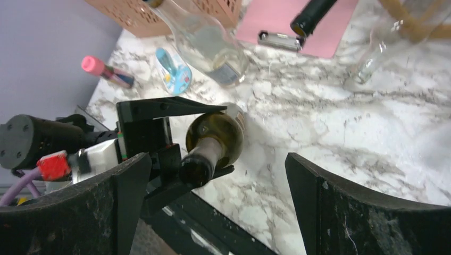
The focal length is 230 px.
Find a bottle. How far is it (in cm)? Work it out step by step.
Location: (210, 50)
Edge pixels: (179, 53), (215, 19)
Size in the image = √((215 - 179)² + (53 - 19)²) = 50 px
Physical size ≈ 8.2 cm
Depth = focal length × physical size / size in the image = 230 × 8.2 / 50 = 37.7 cm
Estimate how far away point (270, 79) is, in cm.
45.9
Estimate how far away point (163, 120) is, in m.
0.301
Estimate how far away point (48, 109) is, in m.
0.691
